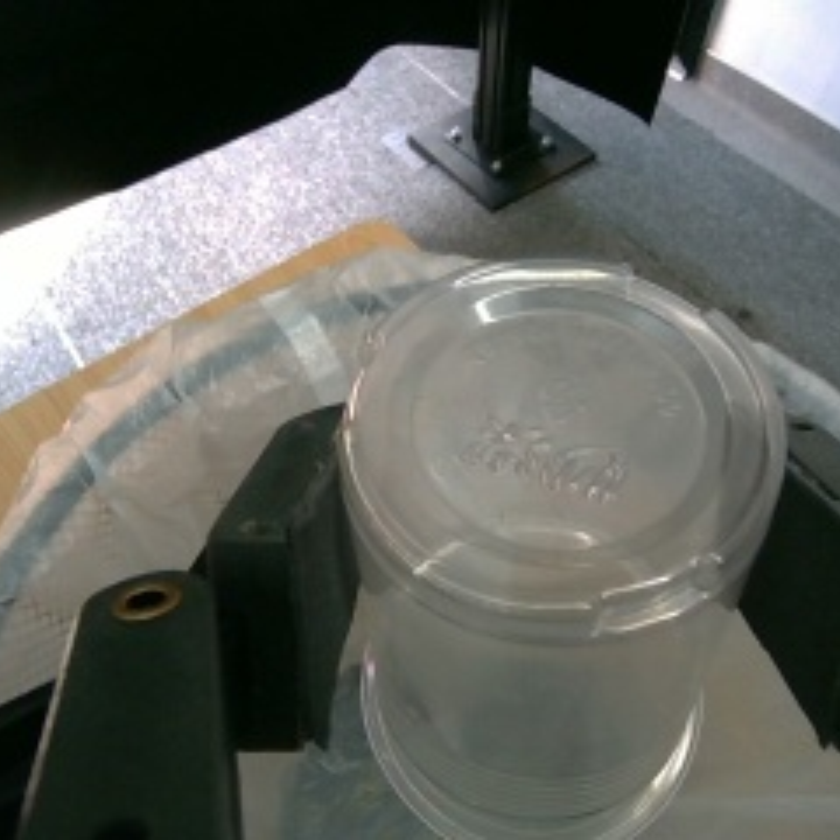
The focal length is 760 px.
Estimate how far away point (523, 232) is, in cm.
152.6
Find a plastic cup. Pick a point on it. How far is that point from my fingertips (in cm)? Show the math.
Where the fingertips would meet: at (534, 463), depth ≈ 11.2 cm
Plastic cup: at (561, 456), depth ≈ 8.6 cm
Forward = object depth - fingertip depth = 8.6 - 11.2 = -2.6 cm
Right of the fingertips ≈ 0.1 cm
Down from the fingertips ≈ -0.2 cm
Total distance = sqrt(forward^2 + right^2 + down^2) = sqrt((-2.6)^2 + 0.1^2 + (-0.2)^2) = 2.6 cm
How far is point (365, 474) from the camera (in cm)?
8.5
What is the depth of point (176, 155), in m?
1.35
